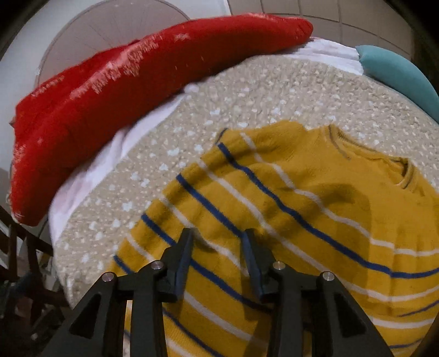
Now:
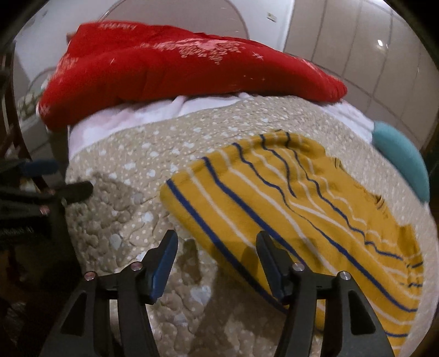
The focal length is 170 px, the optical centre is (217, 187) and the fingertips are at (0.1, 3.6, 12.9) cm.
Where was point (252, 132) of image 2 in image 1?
[199, 143]
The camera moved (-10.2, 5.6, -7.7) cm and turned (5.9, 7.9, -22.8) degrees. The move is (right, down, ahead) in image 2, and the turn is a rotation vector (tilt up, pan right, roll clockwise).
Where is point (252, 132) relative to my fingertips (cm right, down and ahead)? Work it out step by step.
Same point in image 1: (199, 143)
Lens distortion: small
Corrected for the turn = (199, 143) rotated by (-5.9, -7.9, 22.8) degrees = (191, 152)
Disparity in x = 191 - 252 = -61 px
Pixels from centre = 191 - 217 = -26 px
Depth = (focal length * move right - pixels from centre * move ahead) / disparity = (170 * (-10.2) - (-26) * (-7.7)) / (-61) = (-1734 - 200.2) / (-61) = -1934.2 / (-61) = 31.7 cm
Right of the camera ≈ 7.0 cm
Down from the camera ≈ -11.0 cm
Offset = (right, down, depth) - fingertips = (7.0, -11.0, 31.7) - (0.1, 3.6, 12.9) = (6.9, -14.6, 18.8) cm
Between the fingers? no
